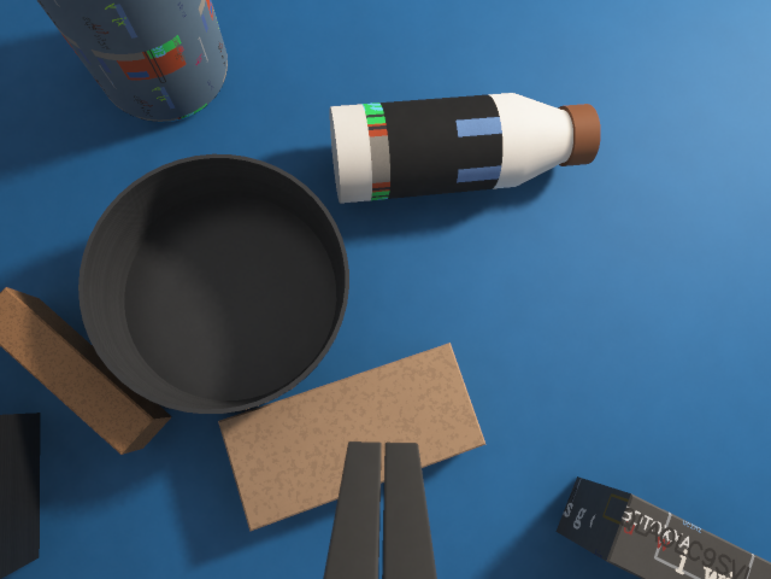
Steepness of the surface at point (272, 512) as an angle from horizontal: 0 deg
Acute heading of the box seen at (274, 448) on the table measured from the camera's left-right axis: 19 deg
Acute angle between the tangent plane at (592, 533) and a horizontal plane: 90 deg
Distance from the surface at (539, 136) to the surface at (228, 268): 162 millimeters
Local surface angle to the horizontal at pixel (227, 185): 83 deg
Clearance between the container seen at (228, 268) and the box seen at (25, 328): 6 millimeters
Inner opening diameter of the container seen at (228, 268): 107 millimeters
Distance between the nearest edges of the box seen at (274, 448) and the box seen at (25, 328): 25 millimeters
